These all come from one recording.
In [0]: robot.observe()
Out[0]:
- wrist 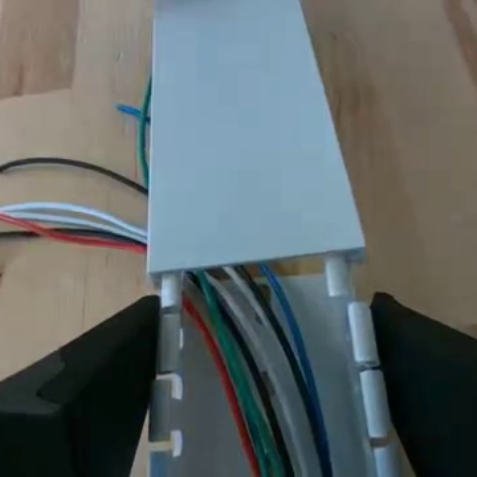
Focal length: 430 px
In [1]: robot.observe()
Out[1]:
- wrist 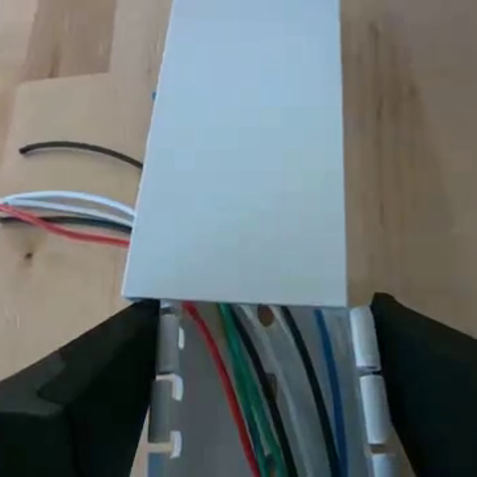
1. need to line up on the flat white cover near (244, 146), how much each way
0.00 m to the left / 0.04 m up
